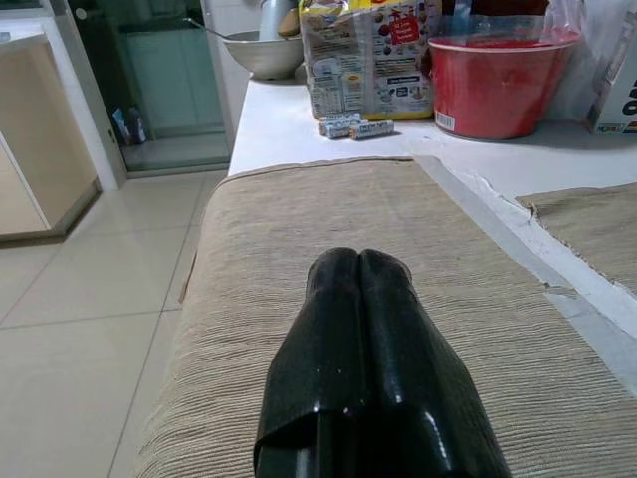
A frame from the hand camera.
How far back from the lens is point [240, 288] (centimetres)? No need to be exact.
About 22 centimetres
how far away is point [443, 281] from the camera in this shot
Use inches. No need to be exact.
About 9 inches
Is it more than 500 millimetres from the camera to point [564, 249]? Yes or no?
No
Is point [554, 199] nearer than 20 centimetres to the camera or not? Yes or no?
No
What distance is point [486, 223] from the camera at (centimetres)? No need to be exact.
About 27 centimetres
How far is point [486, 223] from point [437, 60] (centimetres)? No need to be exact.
About 21 centimetres
